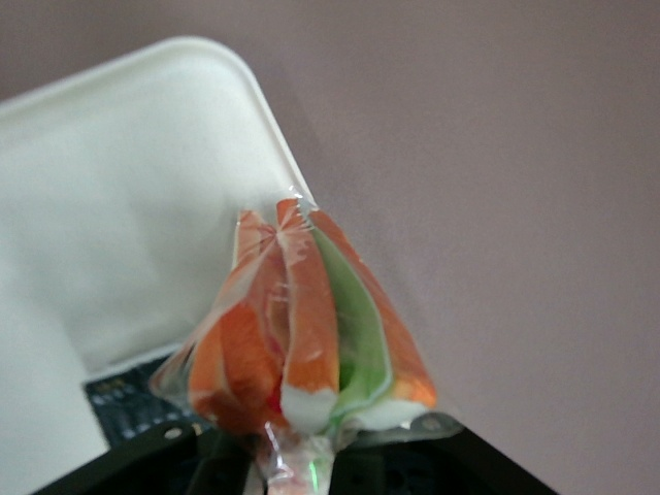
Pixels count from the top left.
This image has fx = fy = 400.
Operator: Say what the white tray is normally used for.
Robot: It is normally used for holding or carrying things such as food.
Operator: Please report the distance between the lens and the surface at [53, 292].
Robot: 8.1 in
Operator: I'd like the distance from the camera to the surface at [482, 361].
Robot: 9.8 in
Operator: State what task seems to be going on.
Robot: Picking or placing a bagged item
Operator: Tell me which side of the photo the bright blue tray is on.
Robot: The tray is white, not bright blue, and it is on the left side of the photo.
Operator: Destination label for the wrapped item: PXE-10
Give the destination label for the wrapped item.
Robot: The destination label for the wrapped item is PXE-10.
